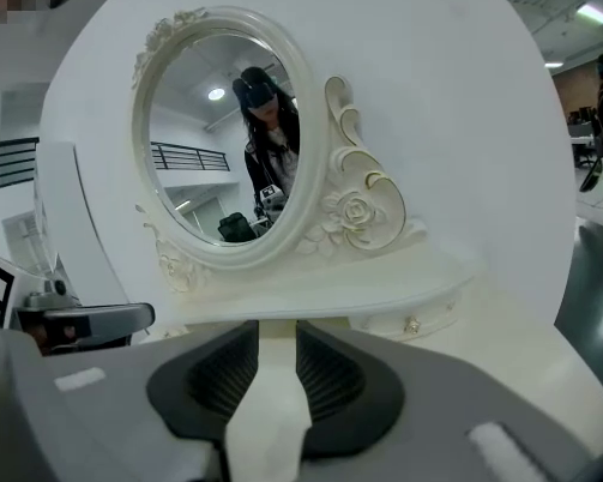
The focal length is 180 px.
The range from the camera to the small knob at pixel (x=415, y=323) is 23 cm.
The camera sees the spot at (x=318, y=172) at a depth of 30 cm.
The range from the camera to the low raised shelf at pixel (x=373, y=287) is 27 cm.
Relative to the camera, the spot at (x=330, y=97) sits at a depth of 25 cm.
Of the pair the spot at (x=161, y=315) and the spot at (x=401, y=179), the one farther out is the spot at (x=161, y=315).
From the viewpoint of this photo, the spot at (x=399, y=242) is 31 cm away.
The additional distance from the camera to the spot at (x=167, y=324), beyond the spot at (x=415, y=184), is 9 cm.
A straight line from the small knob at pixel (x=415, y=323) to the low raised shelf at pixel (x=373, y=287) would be 8 cm long.
